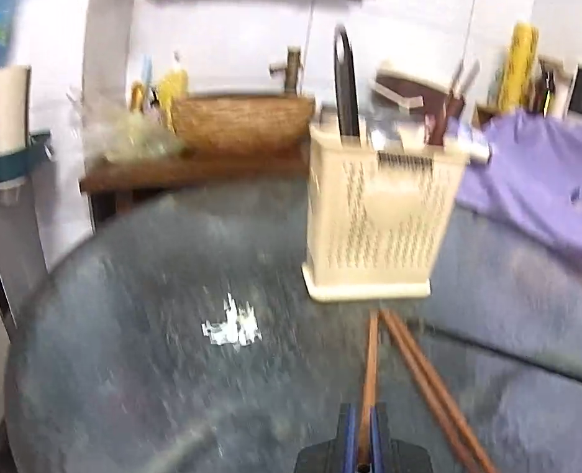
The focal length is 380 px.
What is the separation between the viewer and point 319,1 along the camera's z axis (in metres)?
1.134

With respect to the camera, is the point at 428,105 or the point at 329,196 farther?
the point at 428,105

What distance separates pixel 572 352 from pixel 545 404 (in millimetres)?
106

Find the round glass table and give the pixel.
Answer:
(131,369)

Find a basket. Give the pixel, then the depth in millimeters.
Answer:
(243, 123), 861 millimeters

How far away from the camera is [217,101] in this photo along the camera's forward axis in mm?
836

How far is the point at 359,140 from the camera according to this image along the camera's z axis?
317 millimetres

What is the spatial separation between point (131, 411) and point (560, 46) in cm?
165.5

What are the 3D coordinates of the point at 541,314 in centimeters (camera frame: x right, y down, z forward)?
(29.1, 8.2, 36.9)

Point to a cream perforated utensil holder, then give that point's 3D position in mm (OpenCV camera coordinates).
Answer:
[382,220], at (85, -16, 349)

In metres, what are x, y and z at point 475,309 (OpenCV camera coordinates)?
(0.200, 0.075, 0.375)

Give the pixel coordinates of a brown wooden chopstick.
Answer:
(371,369)

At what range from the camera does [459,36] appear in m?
1.239

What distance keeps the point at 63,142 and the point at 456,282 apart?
885 millimetres

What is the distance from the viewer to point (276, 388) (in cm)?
26.8

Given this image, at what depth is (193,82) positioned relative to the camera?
46.83 inches

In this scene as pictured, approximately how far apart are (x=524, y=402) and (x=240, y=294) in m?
0.288

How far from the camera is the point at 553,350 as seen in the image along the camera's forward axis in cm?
30.9

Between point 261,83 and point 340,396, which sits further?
point 261,83

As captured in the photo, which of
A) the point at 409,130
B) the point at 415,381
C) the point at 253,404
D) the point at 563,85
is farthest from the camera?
the point at 563,85

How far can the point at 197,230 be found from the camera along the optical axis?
20.74 inches
